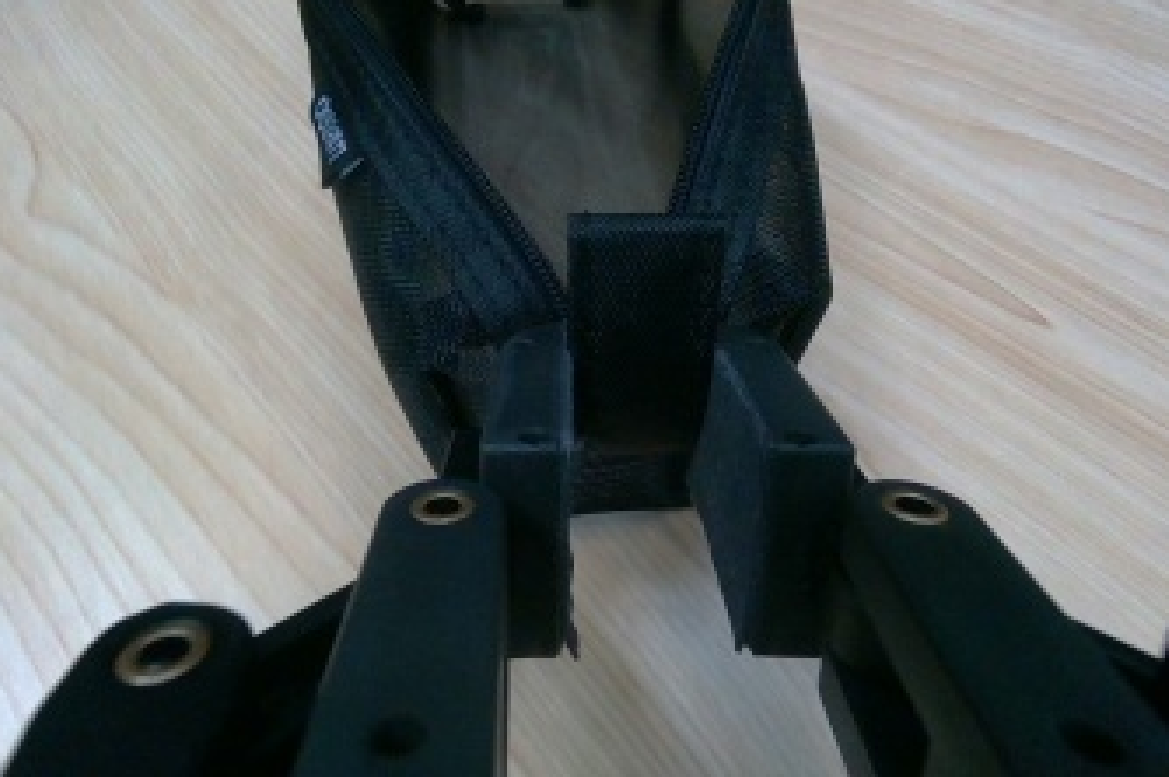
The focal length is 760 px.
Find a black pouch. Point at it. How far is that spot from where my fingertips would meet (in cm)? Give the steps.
Where the fingertips would meet: pixel (619, 400), depth ≈ 11.2 cm
Black pouch: pixel (568, 131), depth ≈ 22.4 cm
Ahead = object depth − fingertip depth = 22.4 − 11.2 = 11.2 cm
Right of the fingertips ≈ -0.6 cm
Down from the fingertips ≈ -7.3 cm
Straight-line distance = √(ahead² + right² + down²) = √(11.2² + (-0.6)² + (-7.3)²) = 13.4 cm
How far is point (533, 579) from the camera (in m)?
0.077
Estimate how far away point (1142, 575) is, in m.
0.147
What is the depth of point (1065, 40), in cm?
25.5
